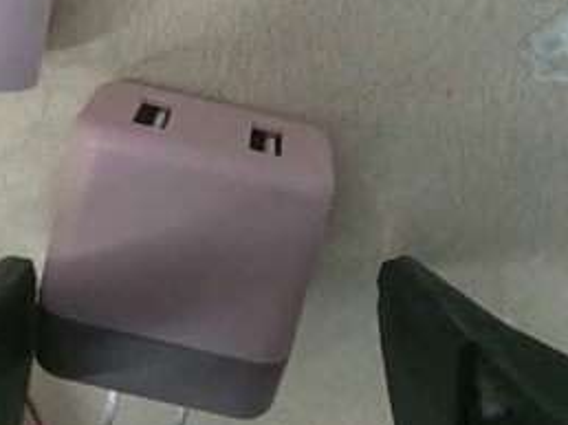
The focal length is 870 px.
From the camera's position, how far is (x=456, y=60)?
0.464ft

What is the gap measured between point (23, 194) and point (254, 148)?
0.161ft

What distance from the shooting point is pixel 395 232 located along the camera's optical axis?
0.16 m

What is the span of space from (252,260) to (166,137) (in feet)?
0.07

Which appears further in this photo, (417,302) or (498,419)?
(417,302)

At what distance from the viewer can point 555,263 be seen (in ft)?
0.52

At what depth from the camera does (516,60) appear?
14.1 centimetres

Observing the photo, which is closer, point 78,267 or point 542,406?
point 542,406

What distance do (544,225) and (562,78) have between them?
2.7 centimetres

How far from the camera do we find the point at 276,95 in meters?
0.14

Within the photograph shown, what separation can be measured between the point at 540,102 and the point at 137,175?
0.07 metres

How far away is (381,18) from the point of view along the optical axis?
0.454 feet

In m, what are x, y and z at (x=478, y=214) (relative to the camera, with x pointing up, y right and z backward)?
(0.000, 0.034, -0.154)

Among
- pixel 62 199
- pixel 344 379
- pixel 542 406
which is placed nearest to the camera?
pixel 542 406

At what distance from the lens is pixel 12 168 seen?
0.497 ft

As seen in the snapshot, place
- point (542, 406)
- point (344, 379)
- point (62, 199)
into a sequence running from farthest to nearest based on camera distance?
point (344, 379), point (62, 199), point (542, 406)

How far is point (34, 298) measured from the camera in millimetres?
147

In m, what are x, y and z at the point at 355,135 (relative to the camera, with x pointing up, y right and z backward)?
(0.013, 0.012, -0.148)

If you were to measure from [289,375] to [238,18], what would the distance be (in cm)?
7.1

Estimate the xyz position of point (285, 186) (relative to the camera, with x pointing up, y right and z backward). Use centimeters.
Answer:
(0.4, 0.0, -12.5)

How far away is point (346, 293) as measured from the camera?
162 millimetres

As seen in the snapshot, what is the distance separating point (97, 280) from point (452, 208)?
6.3cm

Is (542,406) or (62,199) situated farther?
(62,199)
